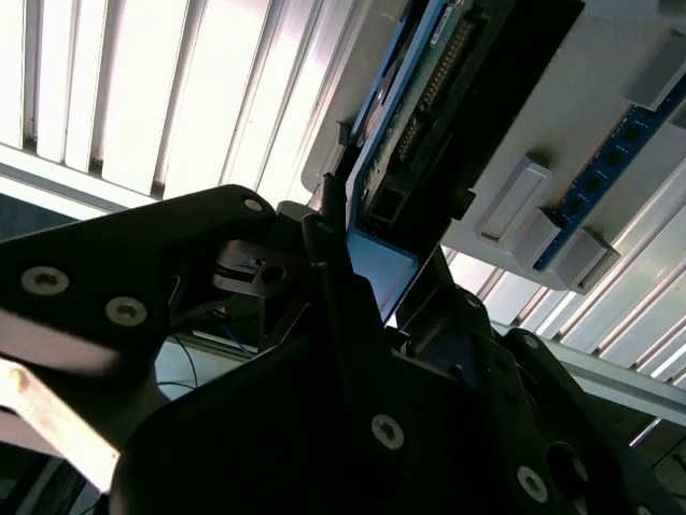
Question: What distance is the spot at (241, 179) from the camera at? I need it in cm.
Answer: Roughly 27.2 cm from the viewpoint.

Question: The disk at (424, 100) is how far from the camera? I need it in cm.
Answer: Roughly 10.2 cm from the viewpoint.

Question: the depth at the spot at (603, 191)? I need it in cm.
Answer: 23.4 cm from the camera.

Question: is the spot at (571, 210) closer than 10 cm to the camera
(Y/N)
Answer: N

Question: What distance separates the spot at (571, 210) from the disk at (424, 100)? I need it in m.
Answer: It comes to 0.191 m.

